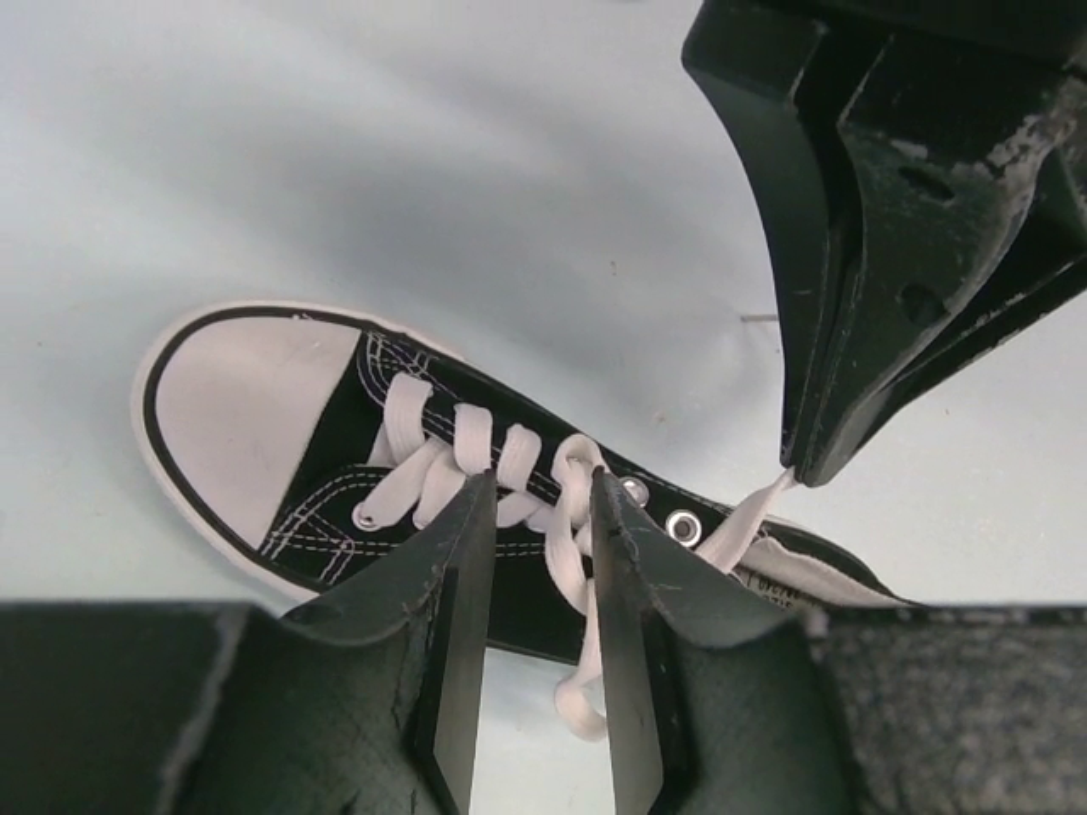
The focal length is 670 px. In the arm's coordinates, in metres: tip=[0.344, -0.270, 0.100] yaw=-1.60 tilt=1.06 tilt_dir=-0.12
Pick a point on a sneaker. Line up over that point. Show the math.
Sneaker: at (308, 433)
Going straight down, the gripper lands at: (526, 496)
Gap right in the picture ≈ -0.059 m
Gap up in the picture ≈ 0.018 m
Picture right, in the arm's axes = (cos(yaw), sin(yaw)) = (cos(-1.60), sin(-1.60)) = (-0.029, -1.000)
Picture up, in the arm's axes = (-sin(yaw), cos(yaw)) = (1.000, -0.029)
Move = gap right * picture right + gap up * picture up = -0.059 * (-0.029, -1.000) + 0.018 * (1.000, -0.029) = (0.020, 0.058) m
Goal = tip + move = (0.344, -0.270) + (0.020, 0.058) = (0.364, -0.212) m
Distance to move = sqrt(0.020^2 + 0.058^2) = 0.061 m
Lined up already (within 0.02 m)? 0.061 >= 0.02, so no
